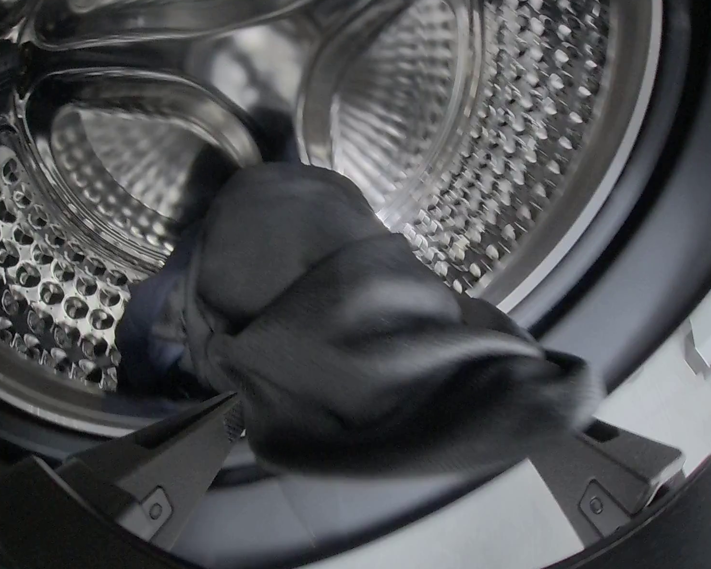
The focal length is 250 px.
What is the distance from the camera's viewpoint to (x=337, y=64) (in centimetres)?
17.4

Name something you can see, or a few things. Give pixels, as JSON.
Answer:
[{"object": "dark garment", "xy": [341, 347]}, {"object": "drum", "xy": [55, 279]}]

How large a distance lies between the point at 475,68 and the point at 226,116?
0.294m

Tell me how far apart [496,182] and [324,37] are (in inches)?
9.16

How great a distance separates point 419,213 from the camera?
346 mm

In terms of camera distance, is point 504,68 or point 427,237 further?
point 427,237

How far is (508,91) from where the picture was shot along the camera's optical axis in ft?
0.653

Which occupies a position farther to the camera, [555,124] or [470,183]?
[470,183]

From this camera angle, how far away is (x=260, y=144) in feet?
0.673

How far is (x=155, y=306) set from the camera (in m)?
0.151

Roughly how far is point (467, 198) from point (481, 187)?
0.080ft

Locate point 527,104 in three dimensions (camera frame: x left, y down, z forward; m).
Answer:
(-0.182, -0.188, 0.186)

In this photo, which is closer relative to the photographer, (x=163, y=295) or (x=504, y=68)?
(x=163, y=295)

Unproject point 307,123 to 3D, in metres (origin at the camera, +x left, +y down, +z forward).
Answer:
(0.046, -0.147, 0.199)

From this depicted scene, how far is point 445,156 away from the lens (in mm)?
311

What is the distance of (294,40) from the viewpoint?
0.485ft

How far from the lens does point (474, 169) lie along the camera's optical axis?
0.891ft

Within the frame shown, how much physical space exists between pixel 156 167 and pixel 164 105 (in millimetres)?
62
